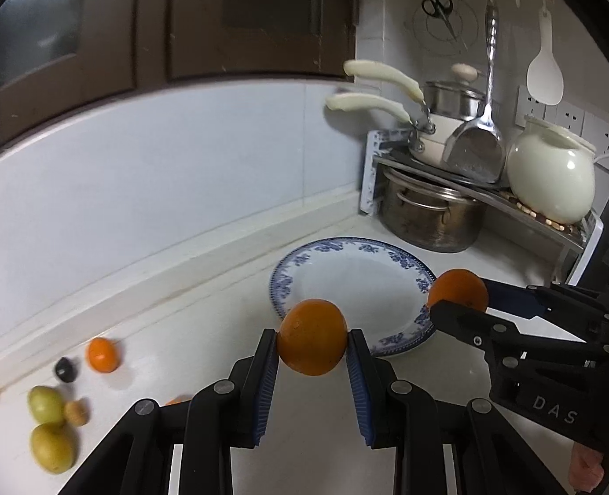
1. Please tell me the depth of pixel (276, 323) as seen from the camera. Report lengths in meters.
approximately 0.285 m
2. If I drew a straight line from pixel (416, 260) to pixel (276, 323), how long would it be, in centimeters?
approximately 21.3 cm
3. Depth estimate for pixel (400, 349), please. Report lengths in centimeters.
approximately 23.8 cm
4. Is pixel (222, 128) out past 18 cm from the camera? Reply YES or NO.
YES
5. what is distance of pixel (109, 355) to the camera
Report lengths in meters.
approximately 0.205 m
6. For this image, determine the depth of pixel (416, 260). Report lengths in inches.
approximately 14.2 in
